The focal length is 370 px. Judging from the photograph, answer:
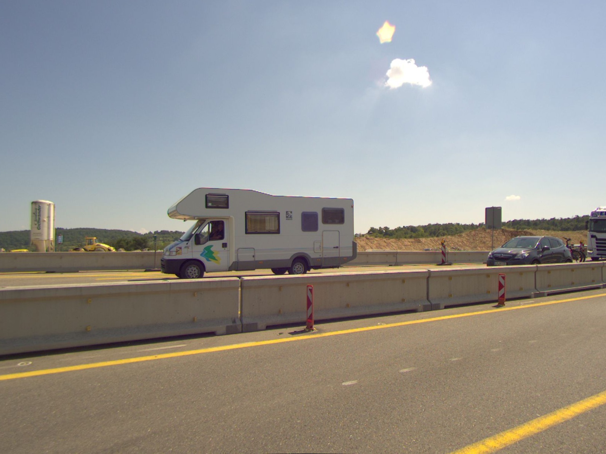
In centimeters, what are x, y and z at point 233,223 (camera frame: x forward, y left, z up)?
(1411, 263, 14)

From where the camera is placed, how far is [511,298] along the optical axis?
8.78m

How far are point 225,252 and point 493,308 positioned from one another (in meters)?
8.00

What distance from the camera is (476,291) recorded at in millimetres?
8512

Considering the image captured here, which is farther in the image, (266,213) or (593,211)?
(593,211)

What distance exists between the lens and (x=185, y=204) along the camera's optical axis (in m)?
13.6

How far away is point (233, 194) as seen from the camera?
1230 centimetres

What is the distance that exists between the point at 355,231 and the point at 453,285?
6453mm

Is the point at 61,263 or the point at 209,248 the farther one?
the point at 61,263

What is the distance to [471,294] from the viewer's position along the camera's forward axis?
8.37 metres

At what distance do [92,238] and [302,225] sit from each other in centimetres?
5148

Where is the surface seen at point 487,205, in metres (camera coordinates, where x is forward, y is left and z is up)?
(27.91, -13.92, 1.58)

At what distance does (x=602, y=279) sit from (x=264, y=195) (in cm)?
1129

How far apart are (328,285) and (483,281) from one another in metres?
4.32

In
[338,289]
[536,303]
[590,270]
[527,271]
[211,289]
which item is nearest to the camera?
[211,289]

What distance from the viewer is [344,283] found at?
6.71 meters

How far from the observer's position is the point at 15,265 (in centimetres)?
1461

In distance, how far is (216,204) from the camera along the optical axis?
12.0 meters

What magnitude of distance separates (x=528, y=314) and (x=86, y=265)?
15.6m

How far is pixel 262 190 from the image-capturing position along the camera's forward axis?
12720mm

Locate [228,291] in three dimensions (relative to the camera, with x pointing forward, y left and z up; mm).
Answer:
(5733, 1141, -948)

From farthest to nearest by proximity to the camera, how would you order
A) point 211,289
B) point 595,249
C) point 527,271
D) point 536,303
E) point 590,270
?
1. point 595,249
2. point 590,270
3. point 527,271
4. point 536,303
5. point 211,289

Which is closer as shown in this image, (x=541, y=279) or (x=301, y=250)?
(x=541, y=279)
